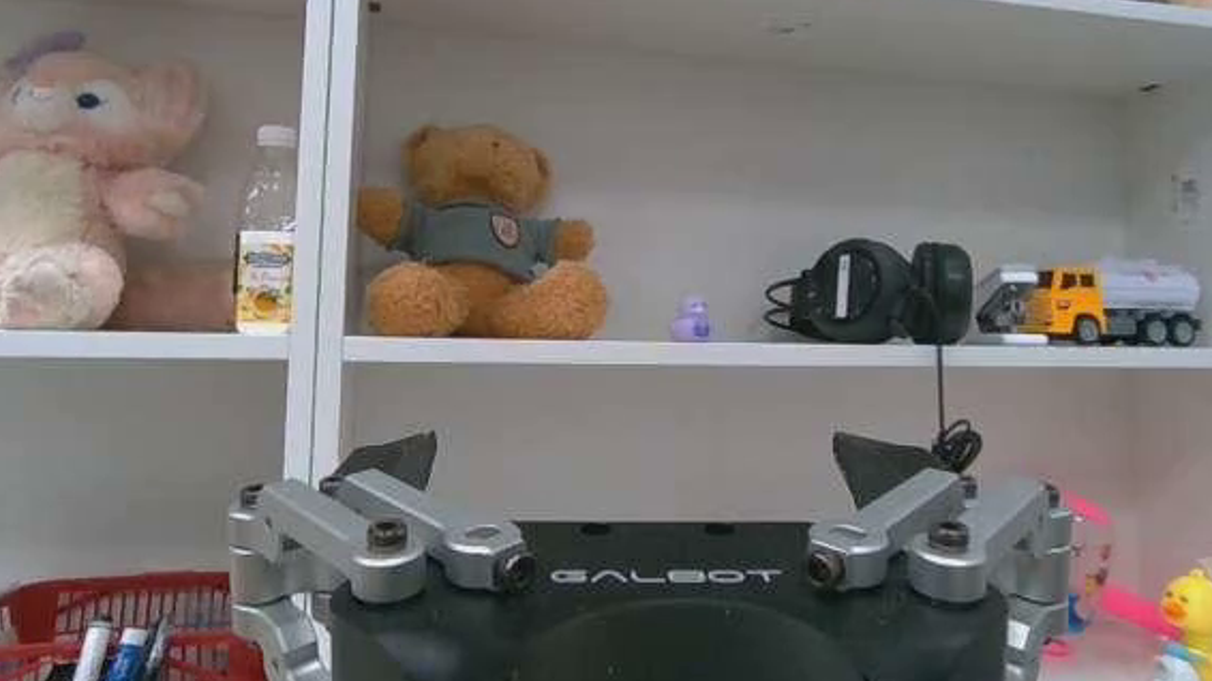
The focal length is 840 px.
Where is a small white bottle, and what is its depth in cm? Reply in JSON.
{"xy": [266, 240], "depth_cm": 64.5}
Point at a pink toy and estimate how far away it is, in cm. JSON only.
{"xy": [80, 131], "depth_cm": 70.4}
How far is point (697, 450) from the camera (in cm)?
92.5
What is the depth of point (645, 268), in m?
0.929
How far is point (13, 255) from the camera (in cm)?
59.8
